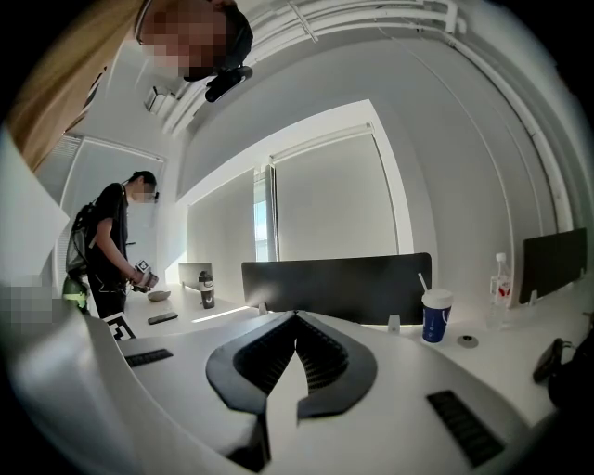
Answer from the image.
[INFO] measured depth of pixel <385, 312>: 15 inches
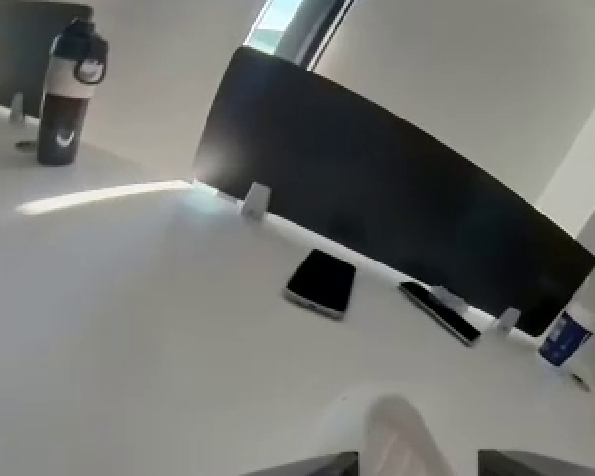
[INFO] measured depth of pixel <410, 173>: 19 inches
